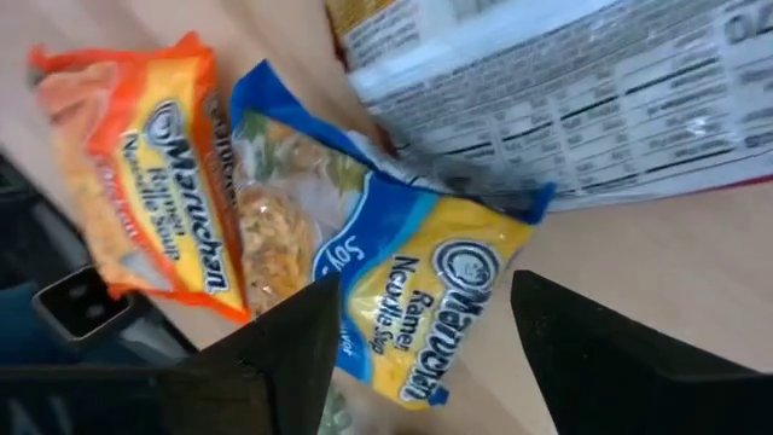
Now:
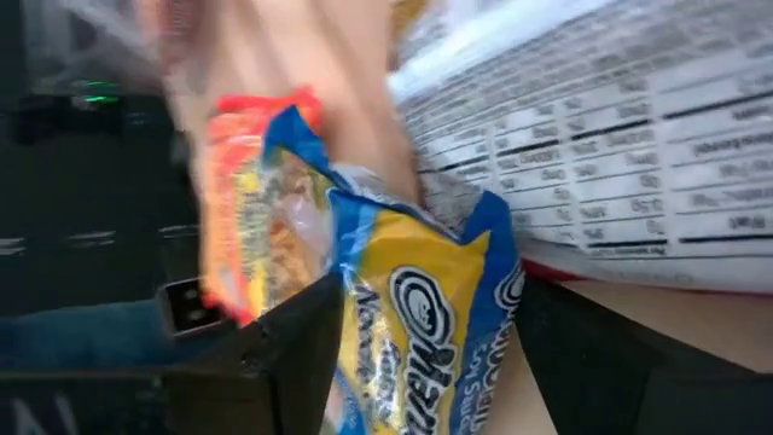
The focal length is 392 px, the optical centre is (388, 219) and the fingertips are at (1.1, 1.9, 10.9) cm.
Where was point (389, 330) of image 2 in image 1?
[423, 284]
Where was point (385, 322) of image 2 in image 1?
[420, 278]
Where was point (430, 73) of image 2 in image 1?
[411, 72]
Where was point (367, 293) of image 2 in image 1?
[406, 260]
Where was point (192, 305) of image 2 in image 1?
[85, 302]
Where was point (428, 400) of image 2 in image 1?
[461, 327]
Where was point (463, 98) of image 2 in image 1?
[455, 95]
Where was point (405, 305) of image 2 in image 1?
[447, 265]
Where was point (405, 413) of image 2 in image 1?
[428, 338]
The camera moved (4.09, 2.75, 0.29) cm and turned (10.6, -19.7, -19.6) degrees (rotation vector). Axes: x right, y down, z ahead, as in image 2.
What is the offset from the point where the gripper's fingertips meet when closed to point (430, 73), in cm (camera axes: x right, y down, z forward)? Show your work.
In image 1: (411, 72)
Lens distortion: small
Corrected for the turn = (411, 72) rotated by (-10.6, 19.7, 19.6) degrees = (588, 180)
Parallax in x = 588 − 430 = 158 px
Pixels from centre = 588 − 388 = 200 px
Depth = (focal length × move right − pixels from centre × move ahead) ÷ parallax = (392 × 4.09 − 200 × 0.29) ÷ 158 = (1603.28 − 58) ÷ 158 = 1545.28 ÷ 158 = 9.8 cm
Right of the camera = (x − centre x) × depth ÷ focal length = (430 − 388) × 9.8 ÷ 392 = 1.1 cm
Down from the camera = (y − centre y) × depth ÷ focal length = (73 − 219) × 9.8 ÷ 392 = -3.7 cm
From the fingertips = (right, down, depth) − fingertips = (1.1, -3.7, 9.8) − (1.1, 1.9, 10.9) = (0.0, -5.6, -1.1) cm
Would closing now pinch that exact spot? no
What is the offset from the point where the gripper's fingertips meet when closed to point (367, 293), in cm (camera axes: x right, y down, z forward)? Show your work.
In image 1: (406, 260)
Lens distortion: small
Corrected for the turn = (406, 260) rotated by (-10.6, 19.7, 19.6) degrees = (520, 370)
Parallax in x = 520 − 367 = 153 px
Pixels from centre = 520 − 388 = 132 px
Depth = (focal length × move right − pixels from centre × move ahead) ÷ parallax = (392 × 4.09 − 132 × 0.29) ÷ 153 = (1603.28 − 38.28) ÷ 153 = 1565 ÷ 153 = 10.2 cm
Right of the camera = (x − centre x) × depth ÷ focal length = (367 − 388) × 10.2 ÷ 392 = -0.5 cm
Down from the camera = (y − centre y) × depth ÷ focal length = (293 − 219) × 10.2 ÷ 392 = 1.9 cm
From the fingertips = (right, down, depth) − fingertips = (-0.5, 1.9, 10.2) − (1.1, 1.9, 10.9) = (-1.6, 0.0, -0.7) cm
Would closing now pinch that exact spot? yes
